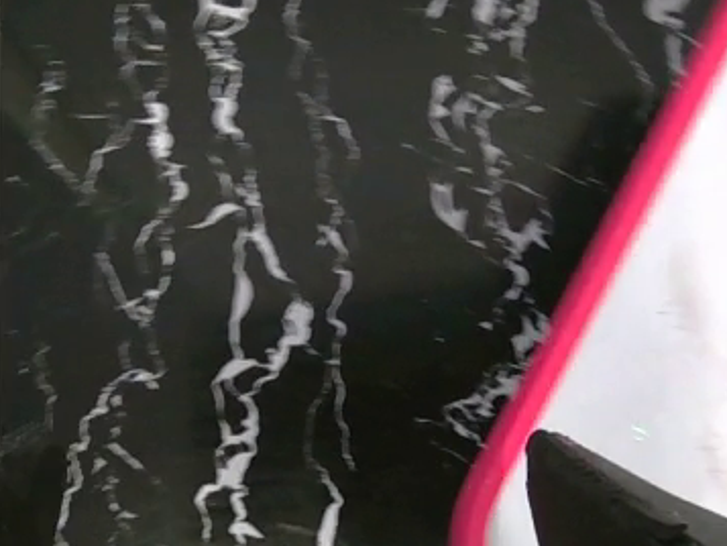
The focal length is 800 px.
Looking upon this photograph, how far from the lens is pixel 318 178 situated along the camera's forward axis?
381 millimetres

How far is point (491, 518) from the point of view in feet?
0.562

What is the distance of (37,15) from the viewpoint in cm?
40.1

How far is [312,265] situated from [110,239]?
0.315 ft

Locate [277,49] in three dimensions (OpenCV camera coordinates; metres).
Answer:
(-0.043, -0.109, 0.399)

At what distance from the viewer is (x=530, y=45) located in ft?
1.324

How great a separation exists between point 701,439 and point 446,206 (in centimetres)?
19.5

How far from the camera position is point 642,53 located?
15.90 inches

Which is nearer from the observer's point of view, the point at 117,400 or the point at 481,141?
the point at 117,400

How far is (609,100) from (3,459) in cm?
34.3

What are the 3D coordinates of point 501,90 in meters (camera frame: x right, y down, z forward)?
(0.066, -0.087, 0.397)

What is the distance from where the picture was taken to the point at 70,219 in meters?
0.372

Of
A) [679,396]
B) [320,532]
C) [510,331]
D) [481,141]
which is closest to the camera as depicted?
[679,396]

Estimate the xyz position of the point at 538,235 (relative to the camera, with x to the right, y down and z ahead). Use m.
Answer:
(0.080, -0.017, 0.377)

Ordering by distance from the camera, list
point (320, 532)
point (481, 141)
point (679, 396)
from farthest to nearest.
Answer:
point (481, 141) → point (320, 532) → point (679, 396)

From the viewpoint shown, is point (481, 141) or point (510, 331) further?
point (481, 141)

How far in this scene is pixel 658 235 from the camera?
193 millimetres

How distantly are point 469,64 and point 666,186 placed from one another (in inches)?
8.75

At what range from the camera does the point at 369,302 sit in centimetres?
36.5

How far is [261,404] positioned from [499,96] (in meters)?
0.186

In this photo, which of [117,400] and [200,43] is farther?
[200,43]

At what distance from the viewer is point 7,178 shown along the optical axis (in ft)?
1.236

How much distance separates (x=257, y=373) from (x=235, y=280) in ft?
0.148
